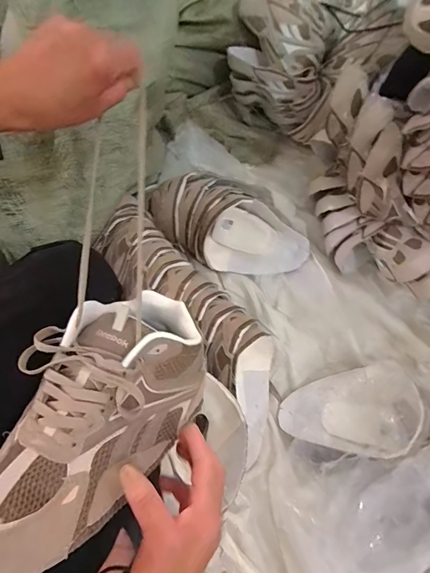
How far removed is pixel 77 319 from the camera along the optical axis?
0.311m

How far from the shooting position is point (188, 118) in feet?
2.789

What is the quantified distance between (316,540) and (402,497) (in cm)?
14.1

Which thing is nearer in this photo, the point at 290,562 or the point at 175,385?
the point at 175,385

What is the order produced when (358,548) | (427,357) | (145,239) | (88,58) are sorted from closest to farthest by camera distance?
(88,58) → (358,548) → (145,239) → (427,357)

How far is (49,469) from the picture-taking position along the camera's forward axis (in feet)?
0.820

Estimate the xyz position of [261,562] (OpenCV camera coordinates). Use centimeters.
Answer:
(7.5, 44.7, 56.7)

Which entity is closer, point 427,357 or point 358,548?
point 358,548

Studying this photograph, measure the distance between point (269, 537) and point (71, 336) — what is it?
520 mm

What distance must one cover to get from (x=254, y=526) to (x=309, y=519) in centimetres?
11.9

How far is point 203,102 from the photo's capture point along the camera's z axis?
92.4 centimetres

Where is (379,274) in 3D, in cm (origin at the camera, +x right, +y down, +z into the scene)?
(36.1, -2.6, 76.8)

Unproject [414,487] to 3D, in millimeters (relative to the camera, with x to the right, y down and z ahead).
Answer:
(269, 270, 471)

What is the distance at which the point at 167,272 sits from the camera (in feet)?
1.984

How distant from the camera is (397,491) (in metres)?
0.481

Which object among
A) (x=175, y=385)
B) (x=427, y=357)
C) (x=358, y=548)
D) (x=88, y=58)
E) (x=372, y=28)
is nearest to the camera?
(x=88, y=58)

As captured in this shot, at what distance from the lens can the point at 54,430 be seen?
267 mm

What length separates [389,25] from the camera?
88.5 cm

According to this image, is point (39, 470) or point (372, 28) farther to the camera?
point (372, 28)

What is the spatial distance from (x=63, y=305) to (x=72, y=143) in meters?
0.267

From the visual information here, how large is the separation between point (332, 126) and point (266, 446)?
1.970 feet

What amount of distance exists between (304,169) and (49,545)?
939 millimetres

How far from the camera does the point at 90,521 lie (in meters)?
0.245
